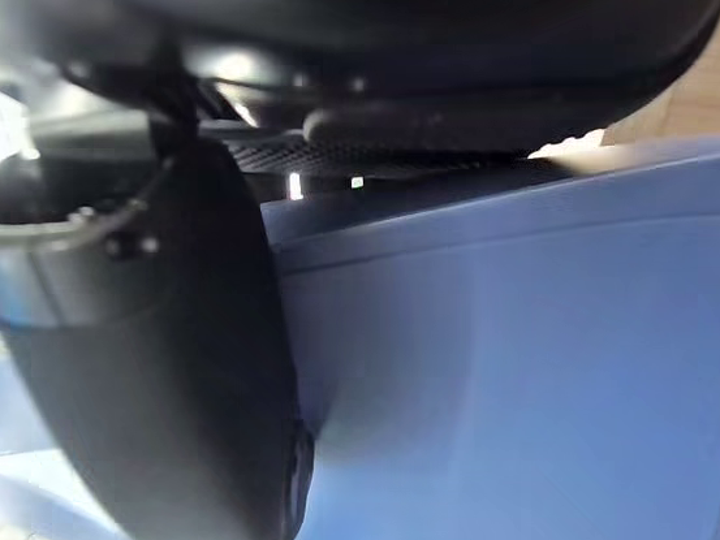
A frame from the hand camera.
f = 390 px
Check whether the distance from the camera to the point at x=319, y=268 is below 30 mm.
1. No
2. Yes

1.

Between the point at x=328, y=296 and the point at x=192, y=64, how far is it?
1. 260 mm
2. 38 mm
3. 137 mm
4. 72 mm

2.

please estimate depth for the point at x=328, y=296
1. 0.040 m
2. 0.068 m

2.

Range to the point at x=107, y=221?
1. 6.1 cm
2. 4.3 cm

2.

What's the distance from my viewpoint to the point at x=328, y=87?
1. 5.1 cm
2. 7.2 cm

1.

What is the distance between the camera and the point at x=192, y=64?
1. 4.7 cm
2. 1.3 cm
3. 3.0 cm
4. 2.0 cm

1.

